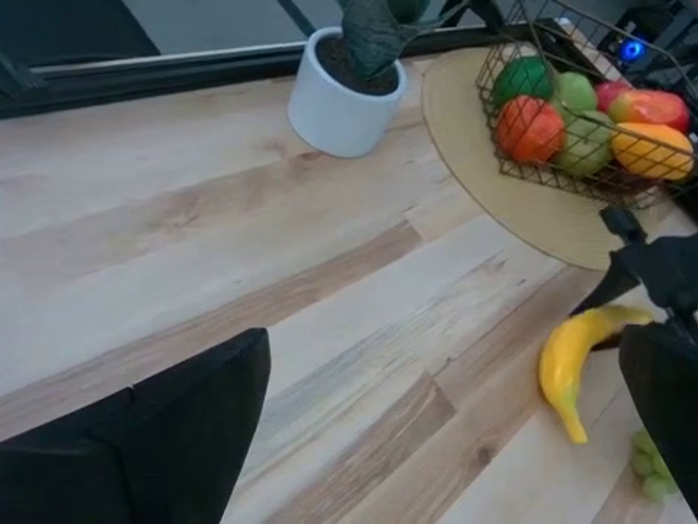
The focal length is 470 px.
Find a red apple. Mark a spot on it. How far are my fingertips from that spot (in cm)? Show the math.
Where the fingertips would meet: pixel (446, 349), depth: about 11.0 cm
Red apple: pixel (642, 106), depth: about 54.6 cm
Ahead = object depth - fingertip depth = 54.6 - 11.0 = 43.6 cm
Right of the fingertips: about 26.9 cm
Down from the fingertips: about -20.5 cm
Distance = sqrt(ahead^2 + right^2 + down^2) = sqrt(43.6^2 + 26.9^2 + (-20.5)^2) = 55.2 cm
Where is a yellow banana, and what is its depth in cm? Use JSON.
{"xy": [588, 328], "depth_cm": 41.2}
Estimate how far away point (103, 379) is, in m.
0.277
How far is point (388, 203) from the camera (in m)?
0.450
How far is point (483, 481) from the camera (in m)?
0.346
